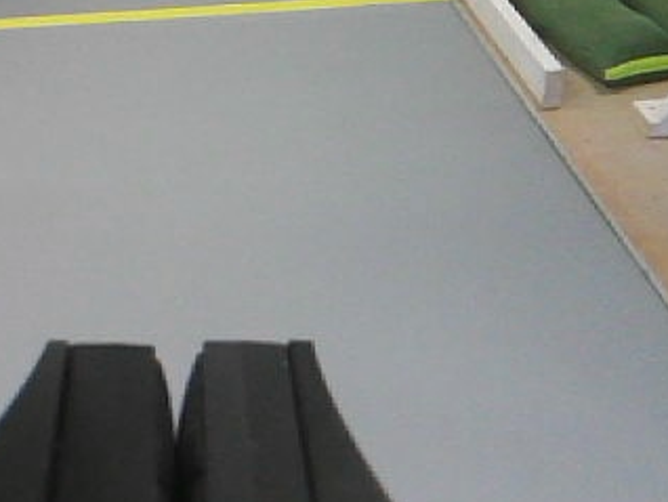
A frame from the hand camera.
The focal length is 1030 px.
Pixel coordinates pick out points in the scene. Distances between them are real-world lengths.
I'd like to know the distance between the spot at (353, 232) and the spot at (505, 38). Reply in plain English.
The spot at (505, 38) lies at a distance from the spot at (353, 232) of about 64.5cm.

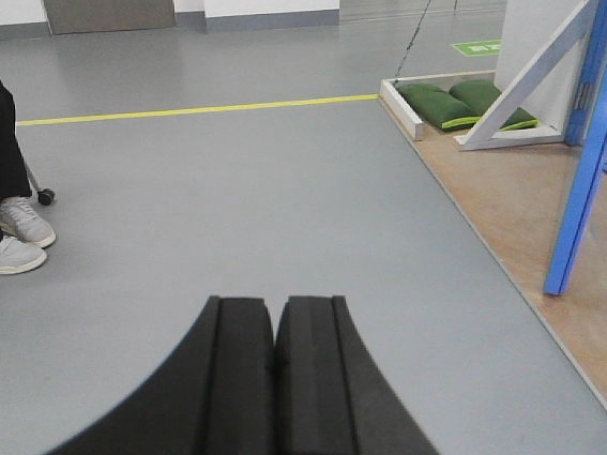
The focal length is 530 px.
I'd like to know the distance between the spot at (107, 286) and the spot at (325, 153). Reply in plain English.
The spot at (325, 153) lies at a distance from the spot at (107, 286) of about 101.9cm.

